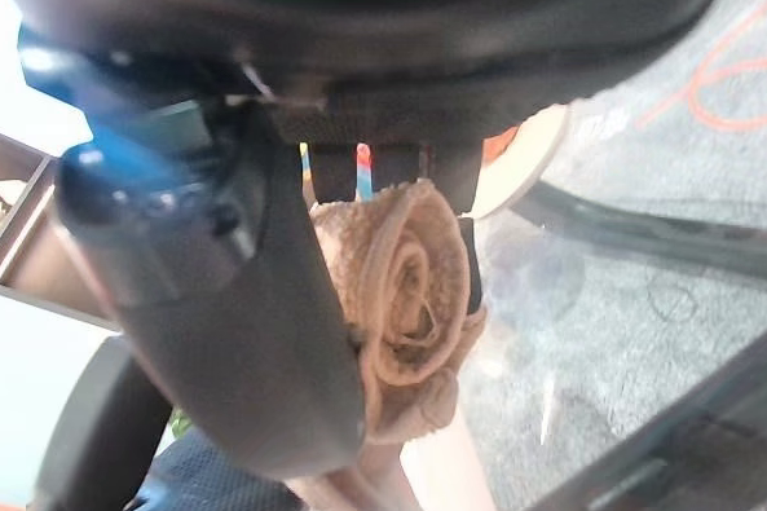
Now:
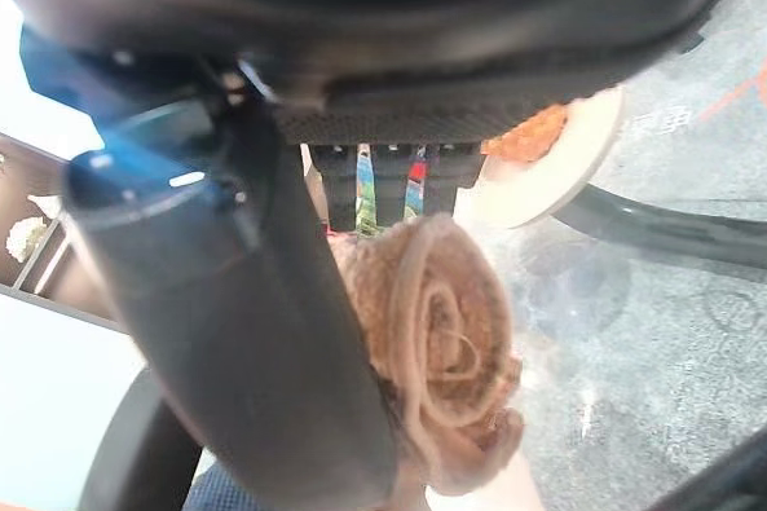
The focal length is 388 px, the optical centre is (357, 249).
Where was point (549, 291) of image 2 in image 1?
[510, 284]
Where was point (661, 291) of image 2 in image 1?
[610, 285]
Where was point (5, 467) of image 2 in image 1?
out of view
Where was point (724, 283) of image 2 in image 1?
[667, 277]
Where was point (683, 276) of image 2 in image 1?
[630, 270]
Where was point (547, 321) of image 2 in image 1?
[508, 312]
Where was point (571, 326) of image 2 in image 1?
[529, 317]
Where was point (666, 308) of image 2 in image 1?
[614, 300]
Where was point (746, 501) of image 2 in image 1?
[660, 464]
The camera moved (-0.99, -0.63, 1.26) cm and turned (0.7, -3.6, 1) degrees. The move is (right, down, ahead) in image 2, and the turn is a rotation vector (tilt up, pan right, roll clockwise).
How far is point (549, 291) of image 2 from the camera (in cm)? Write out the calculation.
Same point in image 1: (510, 284)
Lens distortion: small
Corrected for the turn = (510, 284) rotated by (-0.7, 3.6, -1) degrees = (540, 287)
Disparity in x = 540 - 549 = -9 px, too small to triangulate
Estimated depth ≈ 72.7 cm
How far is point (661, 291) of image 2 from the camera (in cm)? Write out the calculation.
Same point in image 1: (610, 285)
Lens distortion: small
Corrected for the turn = (610, 285) rotated by (-0.7, 3.6, -1) degrees = (647, 287)
Disparity in x = 647 - 661 = -14 px
Pixels from centre = 647 - 357 = 290 px
Depth = (focal length * move right - pixels from centre * move ahead) / disparity = (388 * (-0.99) - 290 * 1.26) / (-14) = (-384.12 - 365.4) / (-14) = -749.52 / (-14) = 53.5 cm
